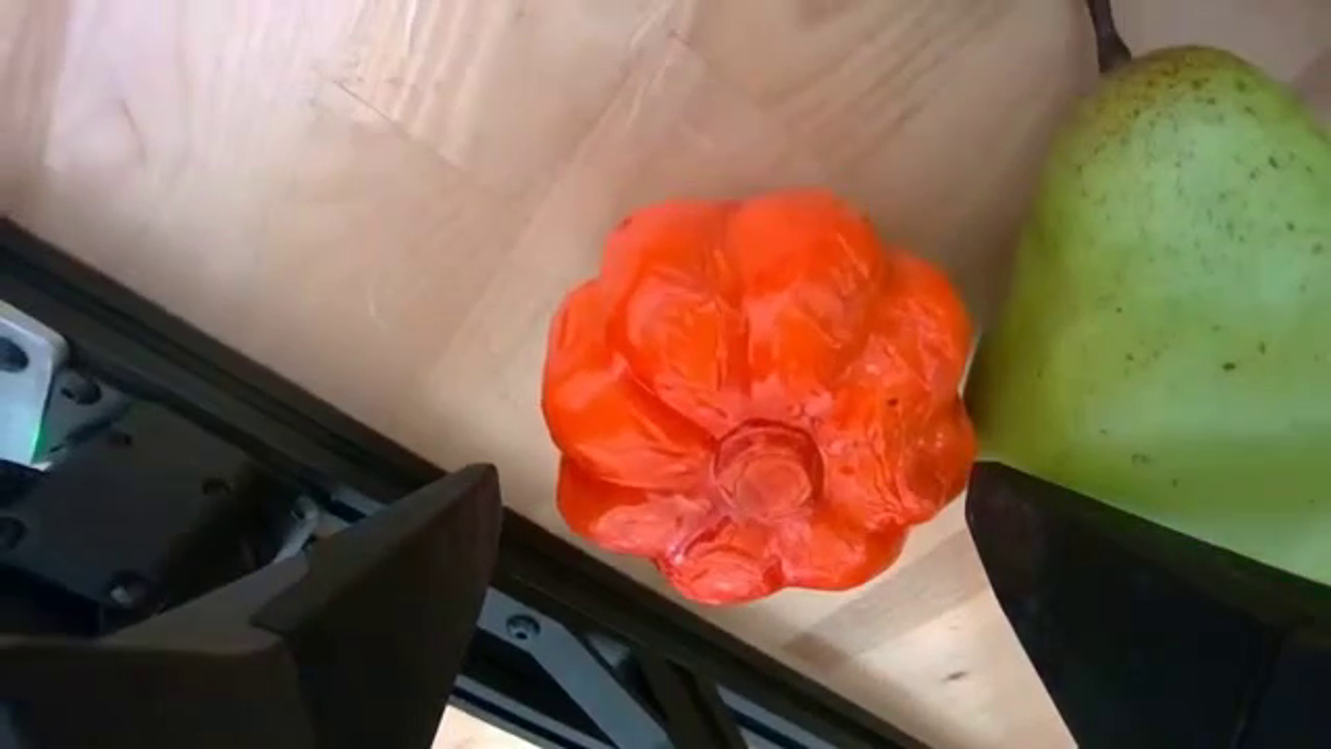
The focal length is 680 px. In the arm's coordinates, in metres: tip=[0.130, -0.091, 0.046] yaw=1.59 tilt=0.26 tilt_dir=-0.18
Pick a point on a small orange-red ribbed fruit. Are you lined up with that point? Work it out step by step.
Small orange-red ribbed fruit: at (760, 396)
Where the gripper would land: (733, 498)
Offset right in the image ≈ 0.003 m
Offset up in the image ≈ 0.022 m
Image right, in the arm's axes = (cos(yaw), sin(yaw)) = (cos(1.59), sin(1.59)) = (-0.019, 1.000)
Image up, in the arm's axes = (-sin(yaw), cos(yaw)) = (-1.000, -0.019)
Move = offset right × image right + offset up × image up = 0.003 × (-0.019, 1.000) + 0.022 × (-1.000, -0.019) = (-0.022, 0.003) m
New position = tip + move = (0.130, -0.091) + (-0.022, 0.003) = (0.108, -0.088) m
Length of the move = √((-0.022)² + 0.003²) = 0.022 m
Lined up (within 0.02 m)? 0.022 ≥ 0.02, so no
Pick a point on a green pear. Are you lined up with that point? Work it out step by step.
Green pear: at (1186, 313)
Where the gripper would land: (733, 498)
Offset right in the image ≈ 0.062 m
Offset up in the image ≈ 0.033 m
Image right, in the arm's axes = (cos(yaw), sin(yaw)) = (cos(1.59), sin(1.59)) = (-0.019, 1.000)
Image up, in the arm's axes = (-sin(yaw), cos(yaw)) = (-1.000, -0.019)
Move = offset right × image right + offset up × image up = 0.062 × (-0.019, 1.000) + 0.033 × (-1.000, -0.019) = (-0.034, 0.061) m
New position = tip + move = (0.130, -0.091) + (-0.034, 0.061) = (0.096, -0.030) m
Length of the move = √((-0.034)² + 0.061²) = 0.070 m
Lined up (within 0.02 m)? 0.070 ≥ 0.02, so no
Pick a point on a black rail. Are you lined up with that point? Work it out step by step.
Black rail: at (188, 354)
Where the gripper would land: (733, 498)
Offset right in the image ≈ -0.129 m
Offset up in the image ≈ -0.008 m (as if seen from straight overhead; perspective puts the point's pixel above the landing spot)
Image right, in the arm's axes = (cos(yaw), sin(yaw)) = (cos(1.59), sin(1.59)) = (-0.019, 1.000)
Image up, in the arm's axes = (-sin(yaw), cos(yaw)) = (-1.000, -0.019)
Move = offset right × image right + offset up × image up = -0.129 × (-0.019, 1.000) + (-0.008) × (-1.000, -0.019) = (0.010, -0.129) m
New position = tip + move = (0.130, -0.091) + (0.010, -0.129) = (0.140, -0.220) m
Length of the move = √(0.010² + (-0.129)²) = 0.129 m
Lined up (within 0.02 m)? 0.129 ≥ 0.02, so no
